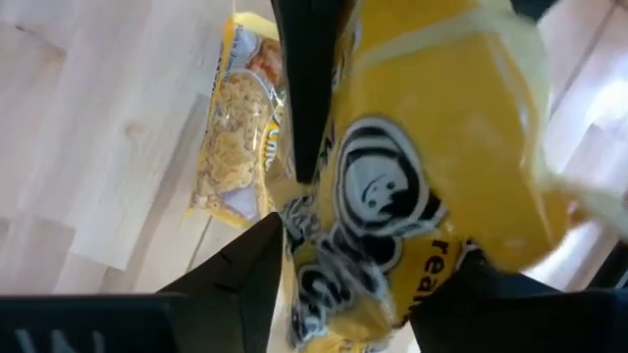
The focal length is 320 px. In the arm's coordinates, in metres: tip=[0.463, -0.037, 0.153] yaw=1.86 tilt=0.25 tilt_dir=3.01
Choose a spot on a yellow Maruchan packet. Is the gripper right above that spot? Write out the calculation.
Yellow Maruchan packet: pixel (435, 177)
Spot straight below the gripper: (342, 231)
Gap right in the image ≈ 0.012 m
Gap up in the image ≈ 0.023 m
Image right, in the arm's axes = (cos(yaw), sin(yaw)) = (cos(1.86), sin(1.86)) = (-0.285, 0.958)
Image up, in the arm's axes = (-sin(yaw), cos(yaw)) = (-0.958, -0.285)
Move = gap right × image right + gap up × image up = 0.012 × (-0.285, 0.958) + 0.023 × (-0.958, -0.285) = (-0.025, 0.005) m
Target = tip + move = (0.463, -0.037) + (-0.025, 0.005) = (0.438, -0.032) m
Distance to move = √((-0.025)² + 0.005²) = 0.025 m
Lined up (within 0.02 m)? 0.025 ≥ 0.02, so no
